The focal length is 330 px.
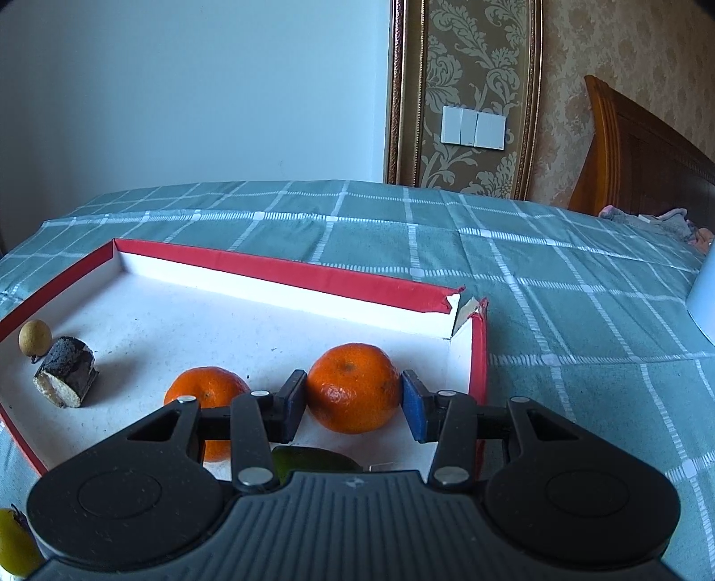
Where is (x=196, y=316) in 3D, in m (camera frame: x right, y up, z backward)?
(-0.113, -0.013, -0.222)

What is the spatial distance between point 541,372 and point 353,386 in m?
0.131

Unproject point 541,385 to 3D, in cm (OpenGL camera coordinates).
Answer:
(11.6, -5.4, -18.0)

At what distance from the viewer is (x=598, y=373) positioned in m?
0.184

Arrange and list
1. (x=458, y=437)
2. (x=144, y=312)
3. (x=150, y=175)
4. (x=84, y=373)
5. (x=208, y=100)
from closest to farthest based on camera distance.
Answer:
(x=458, y=437) → (x=84, y=373) → (x=144, y=312) → (x=208, y=100) → (x=150, y=175)

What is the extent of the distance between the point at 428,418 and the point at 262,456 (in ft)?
0.171

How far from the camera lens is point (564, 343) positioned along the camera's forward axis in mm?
212

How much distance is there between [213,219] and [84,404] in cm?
29.2

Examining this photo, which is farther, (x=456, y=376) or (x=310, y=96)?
(x=310, y=96)

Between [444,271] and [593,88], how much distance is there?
0.952 m

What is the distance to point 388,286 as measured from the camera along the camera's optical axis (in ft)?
0.693

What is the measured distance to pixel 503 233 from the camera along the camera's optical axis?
0.373 meters

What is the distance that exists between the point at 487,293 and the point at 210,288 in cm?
22.5

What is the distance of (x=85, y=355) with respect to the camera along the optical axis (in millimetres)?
146

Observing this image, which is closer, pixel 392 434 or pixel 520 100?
pixel 392 434

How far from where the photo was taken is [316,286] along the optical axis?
0.729 ft

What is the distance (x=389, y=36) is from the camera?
21.63 inches

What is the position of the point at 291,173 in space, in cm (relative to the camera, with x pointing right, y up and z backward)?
(-15.1, 29.8, -75.8)

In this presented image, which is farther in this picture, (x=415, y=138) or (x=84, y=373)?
(x=415, y=138)

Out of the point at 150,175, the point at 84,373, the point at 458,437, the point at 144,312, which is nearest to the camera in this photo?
the point at 458,437

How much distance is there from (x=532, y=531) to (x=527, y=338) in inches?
7.99

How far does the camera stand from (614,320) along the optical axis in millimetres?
236

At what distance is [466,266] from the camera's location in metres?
0.301
